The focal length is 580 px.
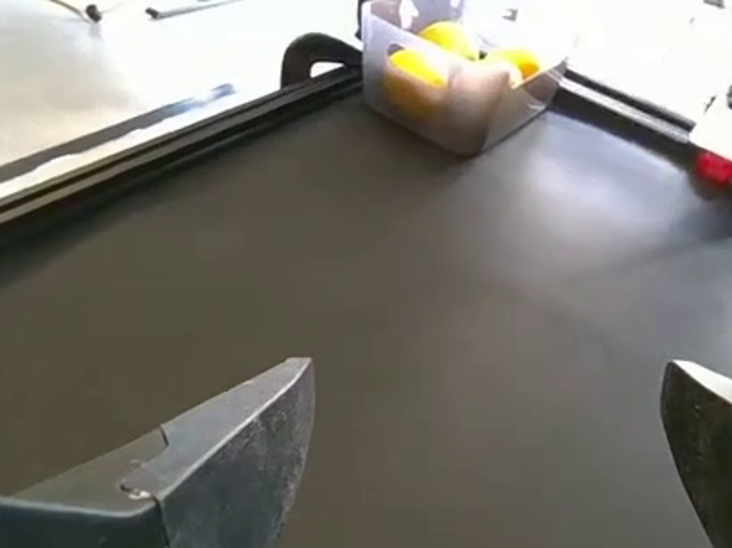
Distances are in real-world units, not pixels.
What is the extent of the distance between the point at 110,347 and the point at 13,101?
2.177 m

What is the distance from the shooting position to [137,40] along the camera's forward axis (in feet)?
8.453

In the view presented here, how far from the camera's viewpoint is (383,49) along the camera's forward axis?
1.574 ft

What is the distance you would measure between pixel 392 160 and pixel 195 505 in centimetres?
41.8

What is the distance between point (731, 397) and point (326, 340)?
0.838 ft

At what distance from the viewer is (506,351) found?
1.091 ft

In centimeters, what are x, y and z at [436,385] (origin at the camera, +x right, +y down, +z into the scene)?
(3.8, 6.0, 30.9)

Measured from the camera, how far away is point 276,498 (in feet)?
0.307

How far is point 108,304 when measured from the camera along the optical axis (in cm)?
32.4

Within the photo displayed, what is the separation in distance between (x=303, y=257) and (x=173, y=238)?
0.256 ft

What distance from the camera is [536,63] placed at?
53.6 cm

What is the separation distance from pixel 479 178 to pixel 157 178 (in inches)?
9.37

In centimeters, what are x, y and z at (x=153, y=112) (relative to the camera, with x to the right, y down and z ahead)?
(-74.1, -57.0, 216.7)

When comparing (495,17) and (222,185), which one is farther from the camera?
(495,17)

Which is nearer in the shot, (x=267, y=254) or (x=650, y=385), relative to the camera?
(x=650, y=385)

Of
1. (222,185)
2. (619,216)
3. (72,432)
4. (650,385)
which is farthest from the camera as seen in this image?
(619,216)

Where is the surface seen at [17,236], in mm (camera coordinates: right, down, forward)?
(-191, -21, 345)

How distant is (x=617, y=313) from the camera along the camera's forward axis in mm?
368

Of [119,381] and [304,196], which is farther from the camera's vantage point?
[304,196]

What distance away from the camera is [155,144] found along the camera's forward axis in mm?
407

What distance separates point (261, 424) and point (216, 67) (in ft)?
8.639

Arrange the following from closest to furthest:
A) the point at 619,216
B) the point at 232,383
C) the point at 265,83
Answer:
1. the point at 232,383
2. the point at 619,216
3. the point at 265,83

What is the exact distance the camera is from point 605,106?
568mm
